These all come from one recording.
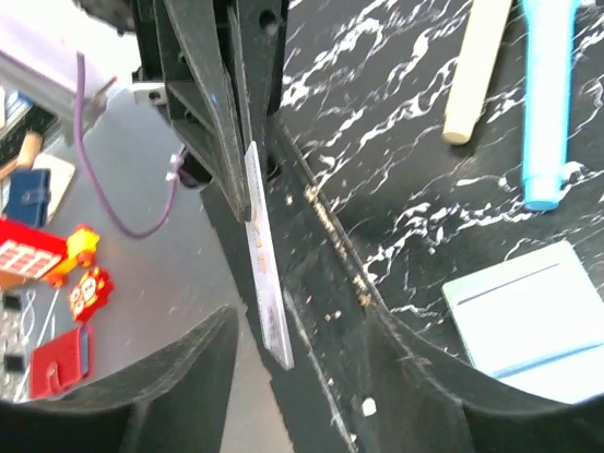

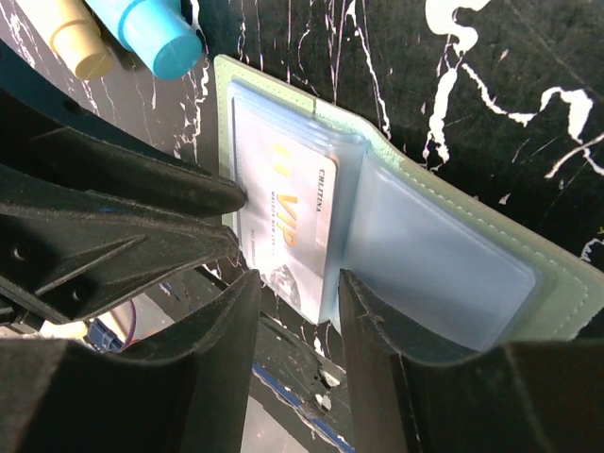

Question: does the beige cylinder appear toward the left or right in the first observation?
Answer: right

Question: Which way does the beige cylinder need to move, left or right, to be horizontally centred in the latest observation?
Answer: right

